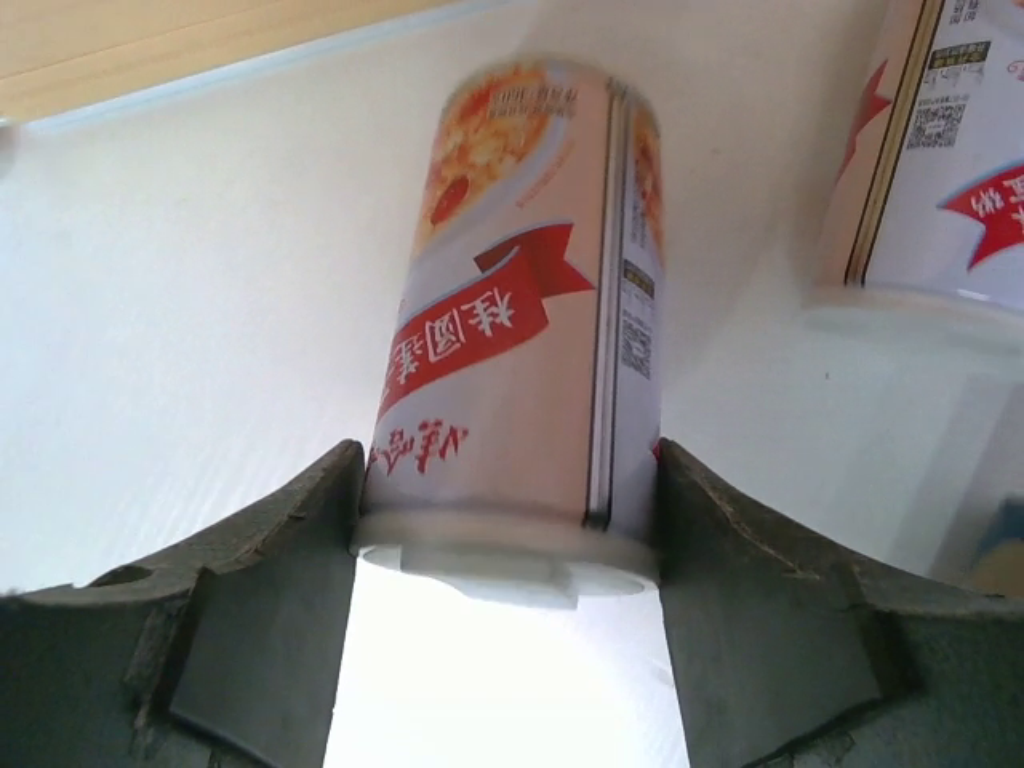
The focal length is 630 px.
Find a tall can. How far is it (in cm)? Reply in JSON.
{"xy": [514, 463], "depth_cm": 11.5}
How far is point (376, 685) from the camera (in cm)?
21.7
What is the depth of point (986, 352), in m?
0.203
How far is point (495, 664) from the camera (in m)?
0.214
